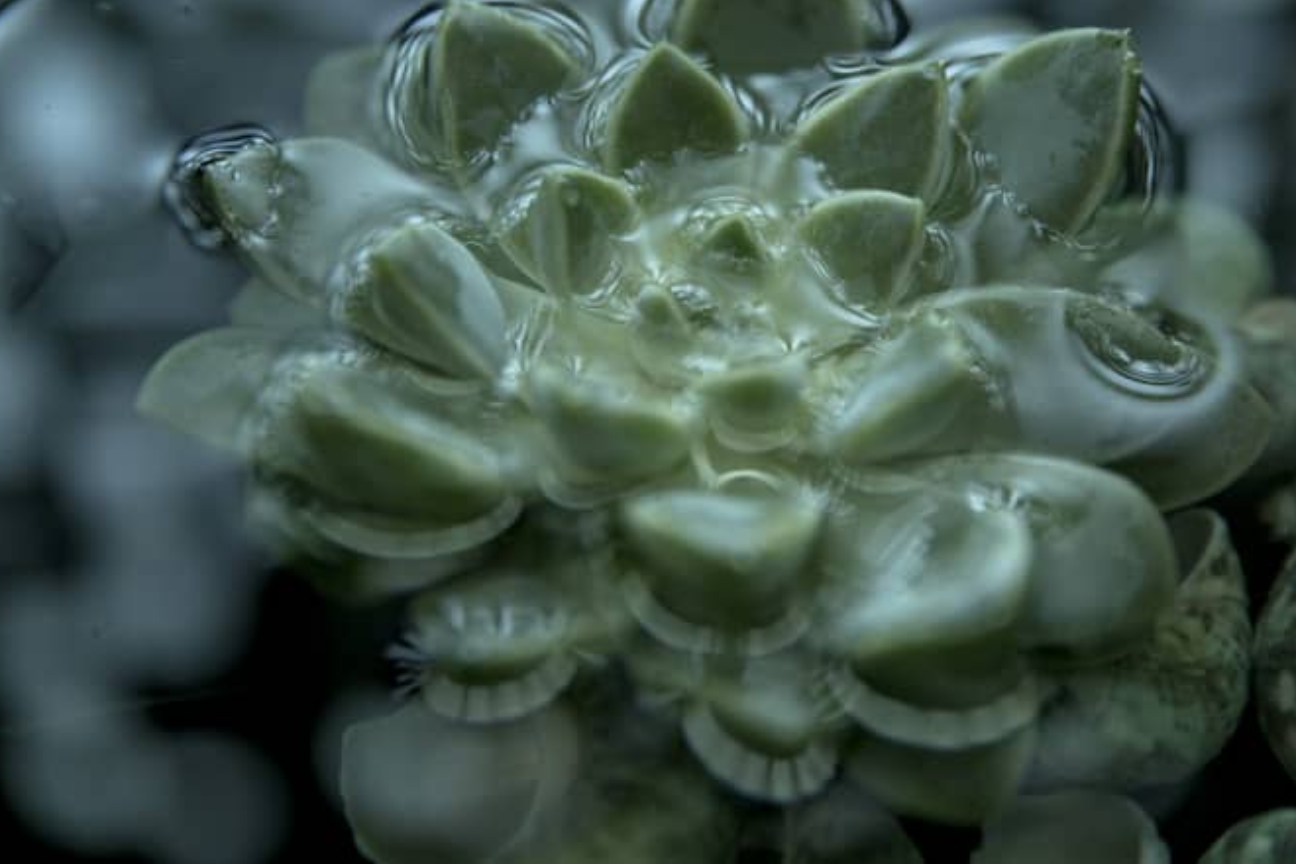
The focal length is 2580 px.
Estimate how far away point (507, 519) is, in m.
0.172
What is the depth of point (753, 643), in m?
0.166
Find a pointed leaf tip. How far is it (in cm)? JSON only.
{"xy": [1057, 120], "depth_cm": 18.2}
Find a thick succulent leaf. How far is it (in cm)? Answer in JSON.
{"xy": [1118, 387], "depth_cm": 17.5}
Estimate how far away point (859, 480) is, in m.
0.171
